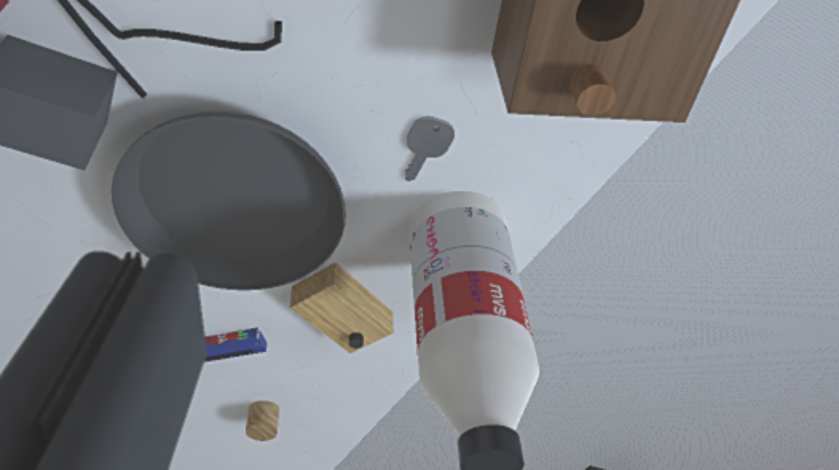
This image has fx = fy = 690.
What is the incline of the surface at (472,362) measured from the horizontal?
61°.
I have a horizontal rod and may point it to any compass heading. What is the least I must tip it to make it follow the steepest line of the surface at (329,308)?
0°.
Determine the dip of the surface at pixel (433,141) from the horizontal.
0°.
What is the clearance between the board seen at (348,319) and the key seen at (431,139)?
8 cm.
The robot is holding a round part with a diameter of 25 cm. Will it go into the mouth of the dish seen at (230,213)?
Nope.
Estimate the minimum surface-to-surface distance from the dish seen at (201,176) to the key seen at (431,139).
4 cm.
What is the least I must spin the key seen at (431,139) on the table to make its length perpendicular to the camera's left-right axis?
28°.
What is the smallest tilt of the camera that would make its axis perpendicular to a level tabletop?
44°.
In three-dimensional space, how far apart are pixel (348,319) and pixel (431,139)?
15 cm.
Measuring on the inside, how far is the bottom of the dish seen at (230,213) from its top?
2 cm.
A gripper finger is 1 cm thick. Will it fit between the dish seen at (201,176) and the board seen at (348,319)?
Yep.
